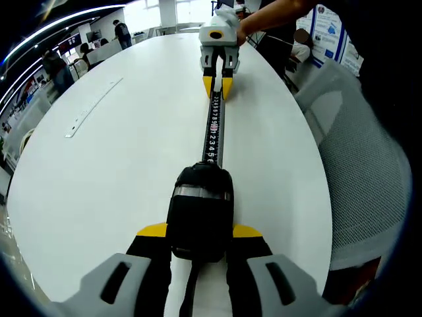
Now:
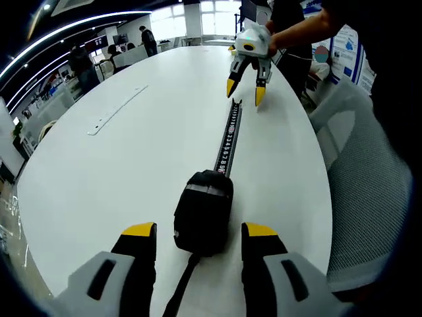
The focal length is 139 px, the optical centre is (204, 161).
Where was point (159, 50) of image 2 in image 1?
[134, 42]
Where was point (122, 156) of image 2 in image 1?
[101, 157]
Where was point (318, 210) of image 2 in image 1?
[311, 192]
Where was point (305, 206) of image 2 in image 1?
[299, 189]
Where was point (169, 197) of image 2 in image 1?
[156, 195]
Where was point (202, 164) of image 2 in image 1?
[187, 156]
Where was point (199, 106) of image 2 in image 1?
[177, 94]
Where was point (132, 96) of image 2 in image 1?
[106, 91]
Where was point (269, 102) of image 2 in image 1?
[250, 86]
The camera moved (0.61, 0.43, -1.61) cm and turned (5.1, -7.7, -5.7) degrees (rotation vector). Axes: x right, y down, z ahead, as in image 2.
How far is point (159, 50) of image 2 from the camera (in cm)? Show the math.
Match in image 1: (134, 42)
Lens distortion: too large to triangulate
Depth by eye ≈ 369.9 cm
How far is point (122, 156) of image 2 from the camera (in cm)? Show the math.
Match in image 1: (101, 157)
Lens distortion: too large to triangulate
Depth by eye ≈ 24.5 cm
